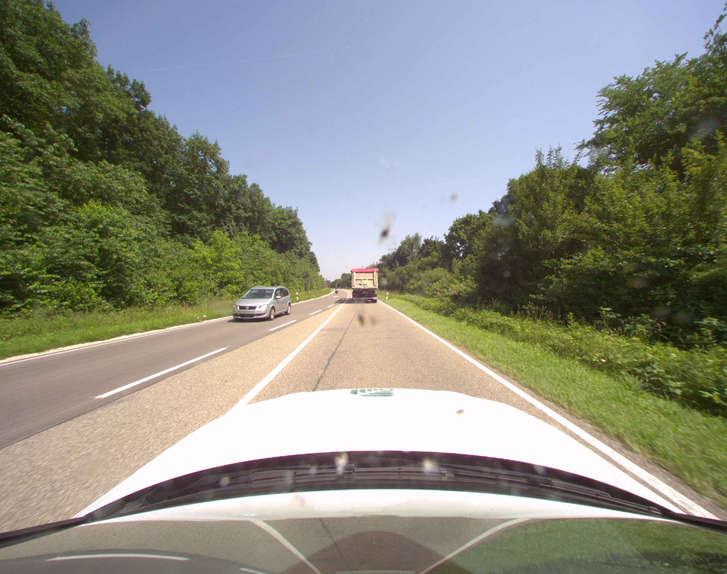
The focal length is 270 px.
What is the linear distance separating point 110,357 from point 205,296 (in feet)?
49.1

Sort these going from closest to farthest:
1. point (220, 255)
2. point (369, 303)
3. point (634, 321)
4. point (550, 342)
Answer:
point (550, 342), point (634, 321), point (220, 255), point (369, 303)

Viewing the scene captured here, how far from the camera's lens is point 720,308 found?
6.18 m

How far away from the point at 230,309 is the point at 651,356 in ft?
65.7

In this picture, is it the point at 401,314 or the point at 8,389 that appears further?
the point at 401,314

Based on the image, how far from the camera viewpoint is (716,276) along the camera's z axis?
20.2 feet

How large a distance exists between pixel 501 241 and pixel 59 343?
17723mm

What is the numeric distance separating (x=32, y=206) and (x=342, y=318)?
1318 centimetres

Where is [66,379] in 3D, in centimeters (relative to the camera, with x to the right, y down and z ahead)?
(-529, 162, 477)

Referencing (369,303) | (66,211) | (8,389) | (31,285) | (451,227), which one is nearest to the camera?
(8,389)

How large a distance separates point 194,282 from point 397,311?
14.4m

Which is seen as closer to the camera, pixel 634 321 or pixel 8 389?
pixel 8 389

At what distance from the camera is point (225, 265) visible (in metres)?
23.2

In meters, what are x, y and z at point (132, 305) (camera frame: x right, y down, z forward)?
(-12.05, 1.01, 13.90)

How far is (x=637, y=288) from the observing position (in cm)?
729

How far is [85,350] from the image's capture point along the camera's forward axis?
705 centimetres

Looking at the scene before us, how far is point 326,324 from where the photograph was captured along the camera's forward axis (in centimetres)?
1162

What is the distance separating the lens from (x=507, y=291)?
580 inches

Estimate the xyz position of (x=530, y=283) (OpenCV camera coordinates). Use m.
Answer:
(7.68, -0.11, 12.89)

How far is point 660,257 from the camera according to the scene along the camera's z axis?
7.55m

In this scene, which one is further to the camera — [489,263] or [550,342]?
[489,263]

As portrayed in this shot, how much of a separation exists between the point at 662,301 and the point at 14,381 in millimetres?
13997

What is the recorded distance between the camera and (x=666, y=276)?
7.27 m
